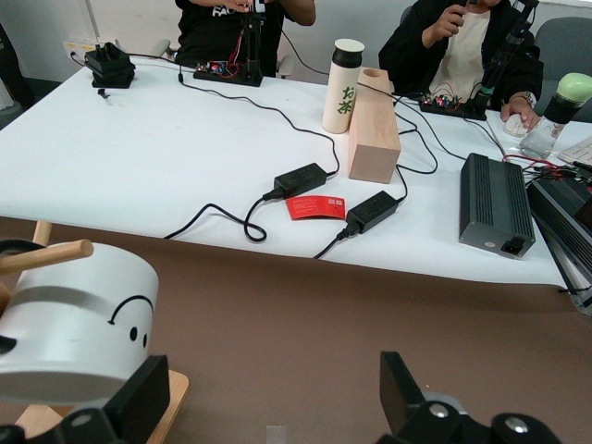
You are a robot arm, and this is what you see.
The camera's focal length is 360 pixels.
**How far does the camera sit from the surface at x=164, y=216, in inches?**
Estimated at 25.9 inches.

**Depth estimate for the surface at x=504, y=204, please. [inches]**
Approximately 27.2 inches.

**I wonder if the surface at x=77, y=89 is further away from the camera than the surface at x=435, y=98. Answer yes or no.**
no

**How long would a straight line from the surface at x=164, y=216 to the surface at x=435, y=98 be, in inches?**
Close to 33.5 inches.

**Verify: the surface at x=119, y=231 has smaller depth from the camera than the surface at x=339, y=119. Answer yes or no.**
yes

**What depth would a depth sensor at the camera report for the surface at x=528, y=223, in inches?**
Depth: 26.1 inches.

